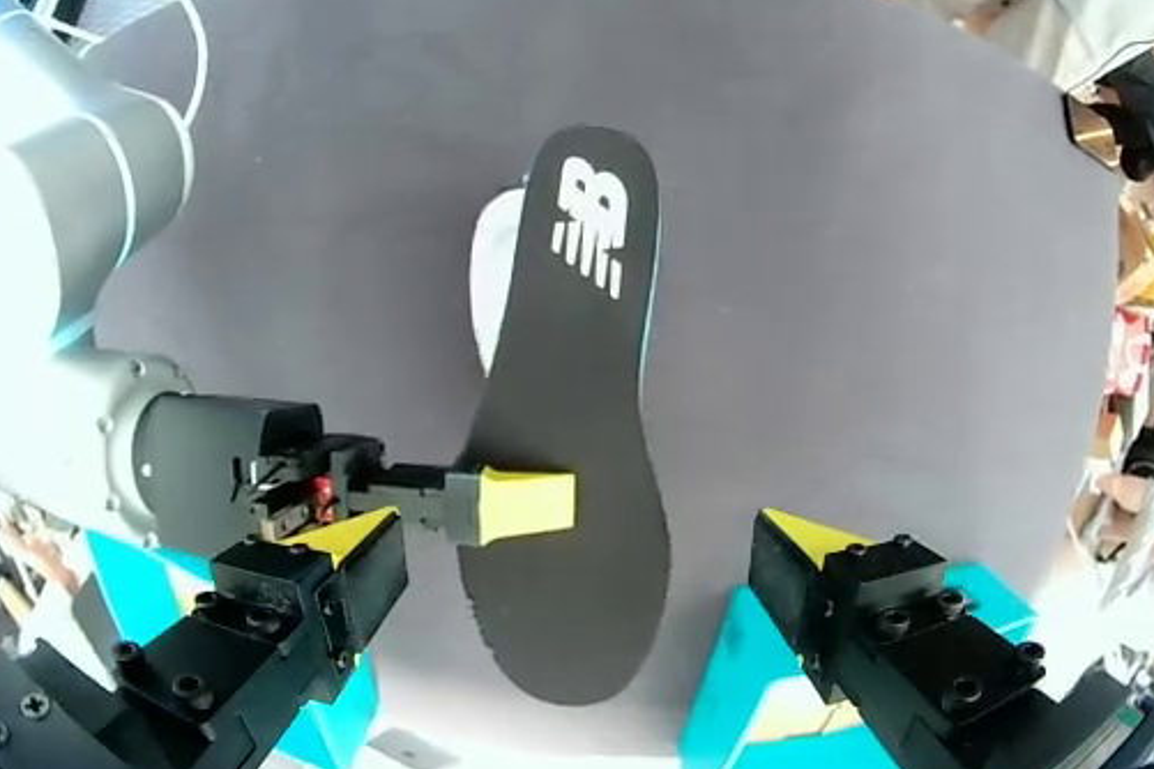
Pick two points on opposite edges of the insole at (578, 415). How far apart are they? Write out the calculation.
Physical span ≈ 6.1 cm
Opposite edges: (475, 415), (641, 415)
Apparent span = 641 − 475 = 166 px
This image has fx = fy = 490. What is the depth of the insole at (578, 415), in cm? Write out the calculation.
Distance from the camera = focal length × physical span / apparent span = 490 × 6.1 / 166 = 18.0 cm
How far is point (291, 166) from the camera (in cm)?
39.8
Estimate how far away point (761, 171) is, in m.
0.387
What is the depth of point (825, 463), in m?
0.416
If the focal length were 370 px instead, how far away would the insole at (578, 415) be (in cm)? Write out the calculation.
Distance from the camera = focal length × physical span / apparent span = 370 × 6.1 / 166 = 13.6 cm
